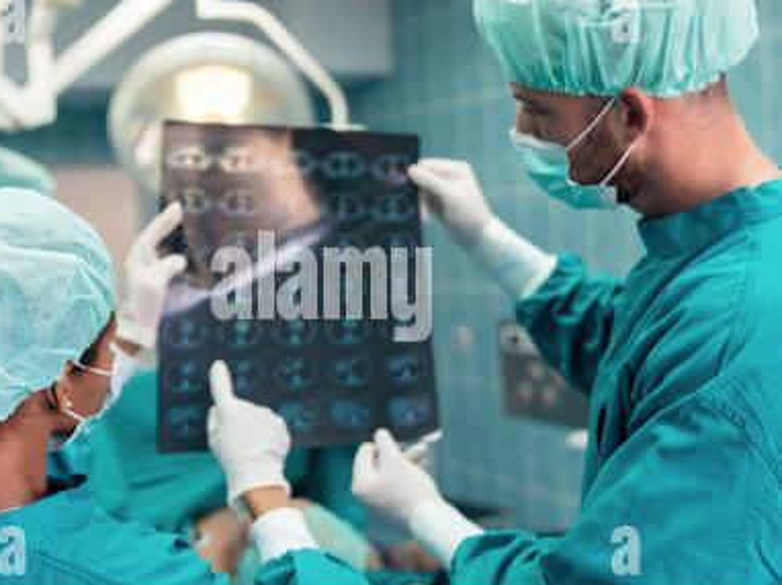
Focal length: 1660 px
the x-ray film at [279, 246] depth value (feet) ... 7.2
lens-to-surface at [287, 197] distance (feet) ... 7.3
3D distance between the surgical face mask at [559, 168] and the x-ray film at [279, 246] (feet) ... 1.2
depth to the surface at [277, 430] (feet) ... 7.1
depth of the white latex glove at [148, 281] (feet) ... 7.1
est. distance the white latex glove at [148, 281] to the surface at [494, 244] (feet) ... 1.8
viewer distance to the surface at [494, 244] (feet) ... 8.0
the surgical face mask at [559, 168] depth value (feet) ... 6.9
